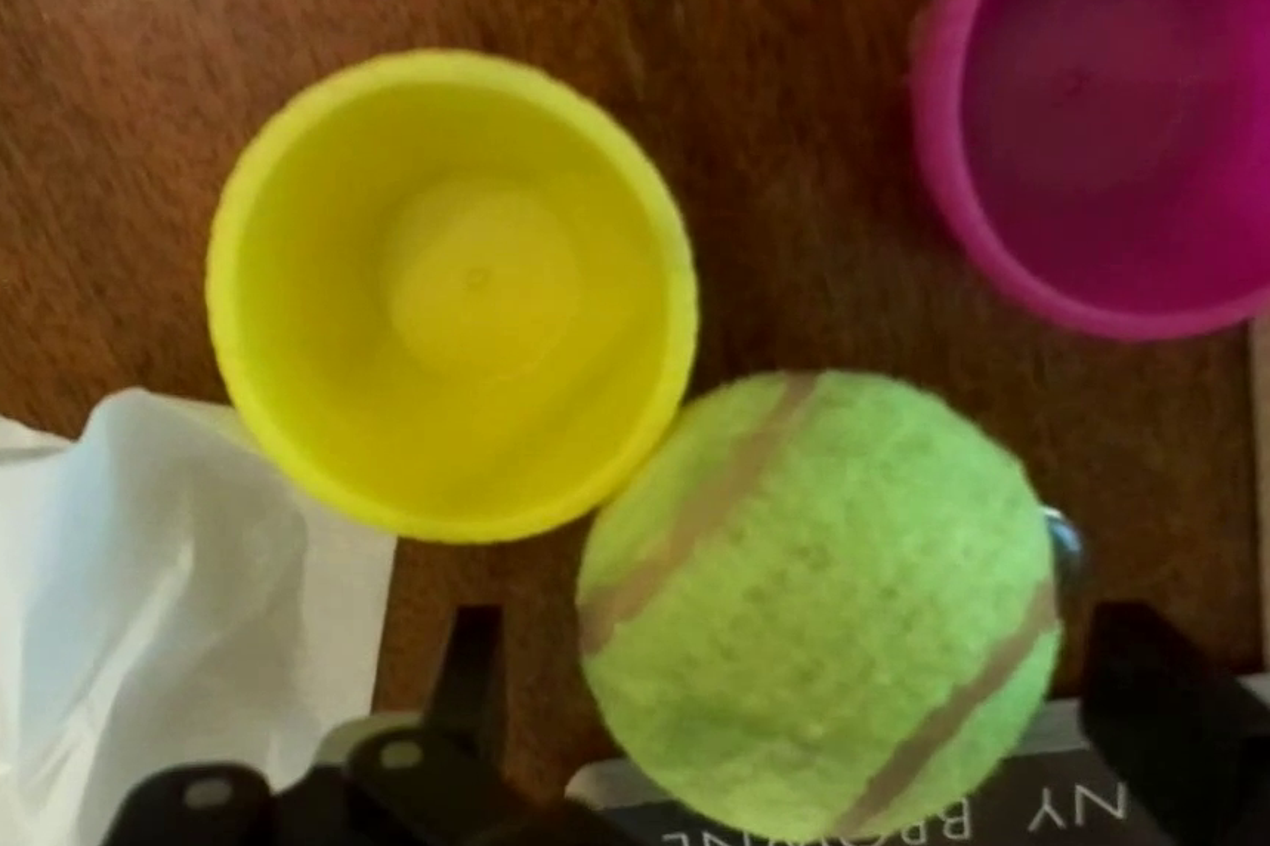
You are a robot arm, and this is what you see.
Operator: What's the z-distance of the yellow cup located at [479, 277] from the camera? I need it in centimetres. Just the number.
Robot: 16.0
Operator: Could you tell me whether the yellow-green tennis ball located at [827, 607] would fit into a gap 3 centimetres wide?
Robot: nope
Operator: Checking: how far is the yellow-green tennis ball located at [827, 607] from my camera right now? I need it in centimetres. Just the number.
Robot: 12.0
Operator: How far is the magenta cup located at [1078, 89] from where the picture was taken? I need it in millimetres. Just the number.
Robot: 152
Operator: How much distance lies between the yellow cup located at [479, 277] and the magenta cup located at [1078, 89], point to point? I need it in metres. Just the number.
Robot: 0.089
